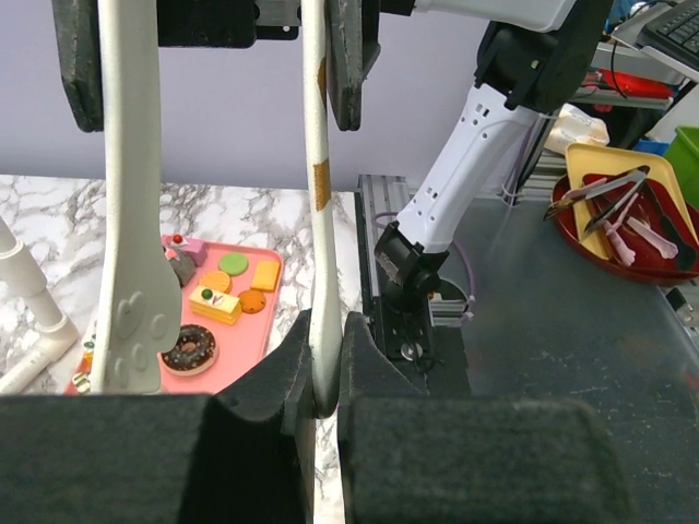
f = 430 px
<question>In which direction and by how much should the end effector translate sideways to align with the chocolate doughnut located at column 192, row 355? Roughly is fine.</question>
<answer>0.19 m to the left</answer>
<question>how far away is the chocolate doughnut located at column 192, row 355 from the camera in this shot
Roughly is fine.</question>
<answer>0.53 m</answer>
